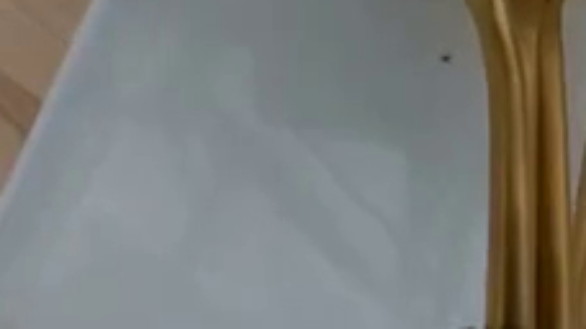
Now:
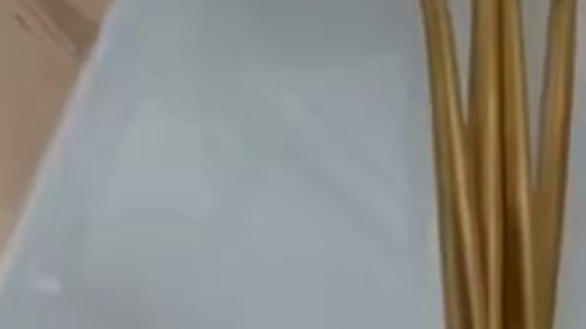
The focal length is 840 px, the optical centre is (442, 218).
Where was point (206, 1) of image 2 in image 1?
[174, 65]
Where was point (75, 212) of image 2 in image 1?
[13, 318]
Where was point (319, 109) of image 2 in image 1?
[315, 194]
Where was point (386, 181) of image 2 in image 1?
[396, 277]
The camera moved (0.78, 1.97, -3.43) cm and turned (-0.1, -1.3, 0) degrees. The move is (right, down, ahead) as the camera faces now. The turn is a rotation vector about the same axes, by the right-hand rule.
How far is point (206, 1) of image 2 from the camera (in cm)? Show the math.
Same point in image 1: (174, 65)
Lens distortion: small
Without the rotation = (174, 65) rotated by (0.1, 1.3, 0) degrees = (195, 65)
Shift in y = 65 - 1 = 64 px
Pixels from centre = 65 - 218 = -153 px
Depth = (focal length * move down - pixels from centre * move ahead) / shift = (840 * 1.97 - (-153) * (-3.43)) / 64 = (1654.8 - 524.79) / 64 = 1130.01 / 64 = 17.7 cm
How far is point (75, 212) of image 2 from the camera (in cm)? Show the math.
Same point in image 1: (13, 318)
Lens distortion: small
Without the rotation = (13, 318) rotated by (0.1, 1.3, 0) degrees = (37, 315)
Shift in y = 315 - 212 = 103 px
Pixels from centre = 315 - 218 = 97 px
Depth = (focal length * move down - pixels from centre * move ahead) / shift = (840 * 1.97 - 97 * (-3.43)) / 103 = (1654.8 - (-332.71)) / 103 = 1987.51 / 103 = 19.3 cm
